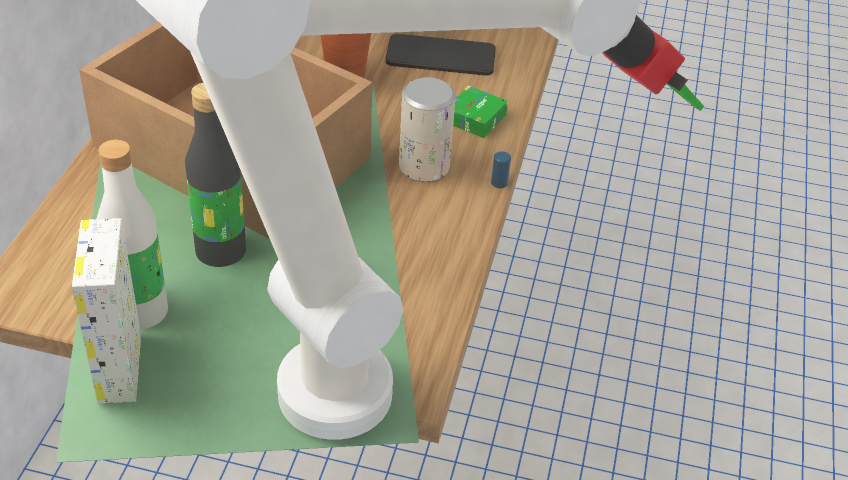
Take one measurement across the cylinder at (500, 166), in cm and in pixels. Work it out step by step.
Real size ≈ 4.9 cm
Endpoints: (498, 187), (503, 151)
Apparent size = √((503 − 498)² + (187 − 151)²) = 36 px
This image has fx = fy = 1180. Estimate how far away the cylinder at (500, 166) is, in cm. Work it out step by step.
Distance = focal length × real size / apparent size = 1180 × 4.9 / 36 = 160.6 cm
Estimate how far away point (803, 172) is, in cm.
285.1
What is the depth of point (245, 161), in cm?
93.9
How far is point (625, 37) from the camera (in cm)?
117.7
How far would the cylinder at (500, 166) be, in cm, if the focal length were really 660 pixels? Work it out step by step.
Distance = focal length × real size / apparent size = 660 × 4.9 / 36 = 89.8 cm
